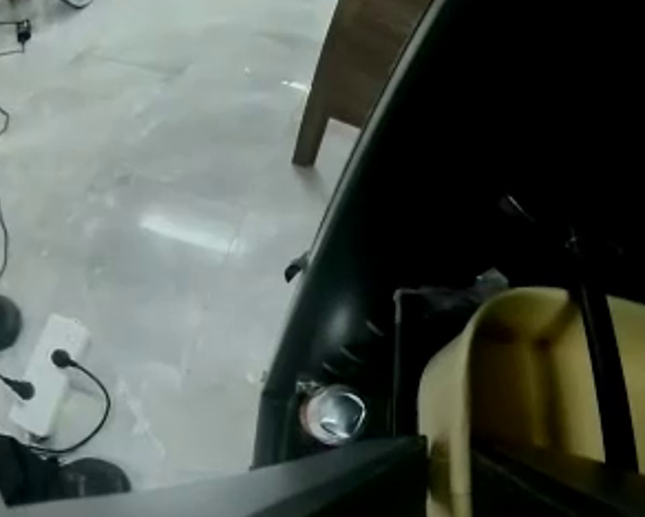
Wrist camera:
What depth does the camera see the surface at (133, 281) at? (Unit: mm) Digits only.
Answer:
762
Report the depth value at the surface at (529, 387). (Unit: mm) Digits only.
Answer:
111
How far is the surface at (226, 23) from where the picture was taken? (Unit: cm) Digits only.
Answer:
127.7
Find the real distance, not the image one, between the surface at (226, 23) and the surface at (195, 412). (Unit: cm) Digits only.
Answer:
139.8
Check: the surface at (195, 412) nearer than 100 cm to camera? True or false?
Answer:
True.
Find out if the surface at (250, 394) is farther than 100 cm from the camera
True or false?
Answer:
False.
